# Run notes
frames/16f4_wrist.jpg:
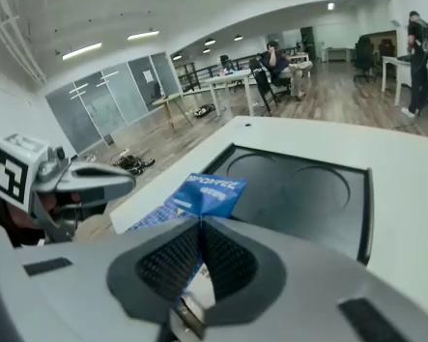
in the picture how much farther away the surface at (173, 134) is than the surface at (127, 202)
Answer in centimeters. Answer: 236.2
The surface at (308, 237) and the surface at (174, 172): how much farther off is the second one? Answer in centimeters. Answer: 27.7
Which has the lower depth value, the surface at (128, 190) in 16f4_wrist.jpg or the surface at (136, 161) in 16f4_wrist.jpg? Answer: surface at (128, 190) in 16f4_wrist.jpg
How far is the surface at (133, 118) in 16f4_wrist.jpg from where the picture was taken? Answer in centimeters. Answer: 452.8
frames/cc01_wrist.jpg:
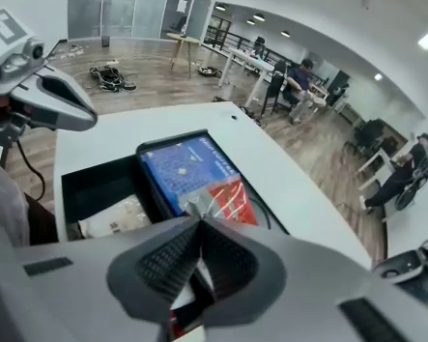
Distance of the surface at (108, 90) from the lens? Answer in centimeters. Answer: 144.0
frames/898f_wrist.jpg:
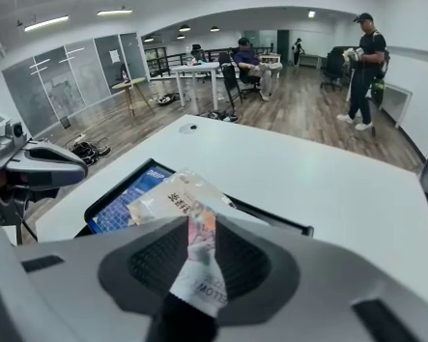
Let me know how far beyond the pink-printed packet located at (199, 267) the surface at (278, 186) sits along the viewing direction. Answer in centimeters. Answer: 14.2
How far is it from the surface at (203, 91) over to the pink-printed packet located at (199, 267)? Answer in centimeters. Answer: 361.9
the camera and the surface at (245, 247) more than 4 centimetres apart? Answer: Yes.
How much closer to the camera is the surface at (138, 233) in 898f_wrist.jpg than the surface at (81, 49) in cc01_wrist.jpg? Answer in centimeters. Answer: 181.2
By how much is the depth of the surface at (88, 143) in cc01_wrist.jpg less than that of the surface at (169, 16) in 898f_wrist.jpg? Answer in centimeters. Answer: 260.2
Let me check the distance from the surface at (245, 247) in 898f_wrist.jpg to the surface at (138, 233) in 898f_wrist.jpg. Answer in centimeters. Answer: 6.0
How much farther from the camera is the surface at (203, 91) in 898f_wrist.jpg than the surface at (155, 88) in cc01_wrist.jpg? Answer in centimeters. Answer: 135.0
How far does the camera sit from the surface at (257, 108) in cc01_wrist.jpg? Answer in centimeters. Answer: 239.8
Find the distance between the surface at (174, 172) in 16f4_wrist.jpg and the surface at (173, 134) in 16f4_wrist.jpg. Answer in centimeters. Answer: 251.2
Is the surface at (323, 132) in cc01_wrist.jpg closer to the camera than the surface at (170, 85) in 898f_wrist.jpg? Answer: Yes.
